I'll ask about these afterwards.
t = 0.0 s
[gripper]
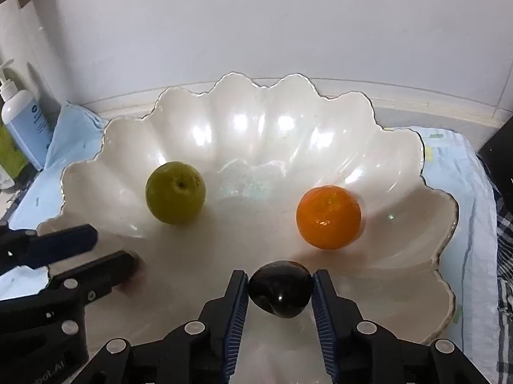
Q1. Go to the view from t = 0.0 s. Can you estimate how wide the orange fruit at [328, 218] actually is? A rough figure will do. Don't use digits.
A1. four centimetres

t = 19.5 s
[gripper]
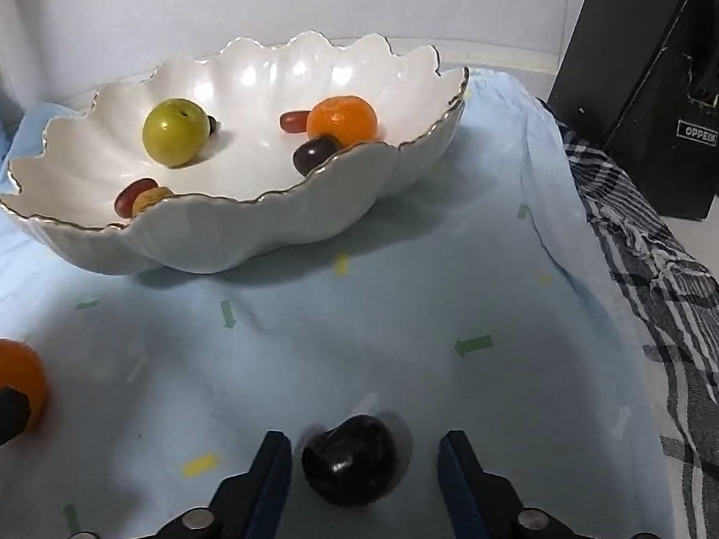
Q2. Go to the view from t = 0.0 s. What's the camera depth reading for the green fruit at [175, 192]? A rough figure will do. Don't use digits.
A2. eighteen centimetres

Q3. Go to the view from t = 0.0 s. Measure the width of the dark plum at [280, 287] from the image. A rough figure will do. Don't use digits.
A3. three centimetres

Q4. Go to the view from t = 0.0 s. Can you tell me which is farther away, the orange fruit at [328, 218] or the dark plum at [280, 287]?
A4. the orange fruit

